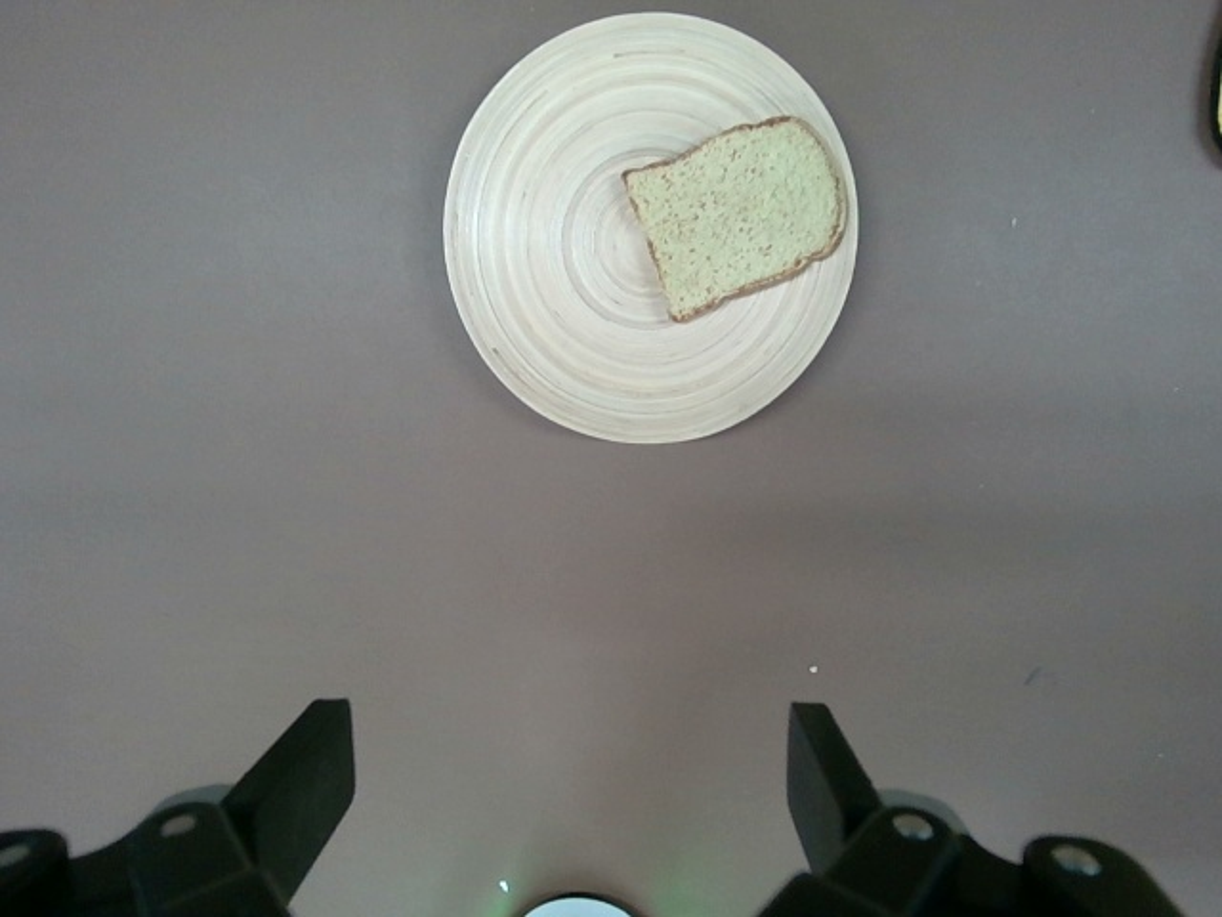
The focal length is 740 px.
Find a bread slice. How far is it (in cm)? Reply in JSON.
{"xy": [745, 209], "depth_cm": 53.7}
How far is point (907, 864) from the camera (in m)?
0.097
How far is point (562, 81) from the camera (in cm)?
53.8
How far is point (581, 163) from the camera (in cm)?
56.2
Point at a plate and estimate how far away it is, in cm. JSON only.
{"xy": [554, 277], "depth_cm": 57.9}
